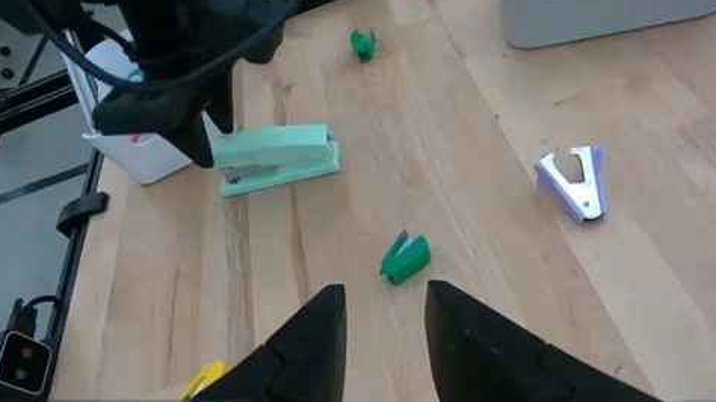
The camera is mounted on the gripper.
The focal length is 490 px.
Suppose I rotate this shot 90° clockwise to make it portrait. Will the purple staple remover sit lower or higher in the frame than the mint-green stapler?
lower
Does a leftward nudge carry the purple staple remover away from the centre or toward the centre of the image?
toward the centre
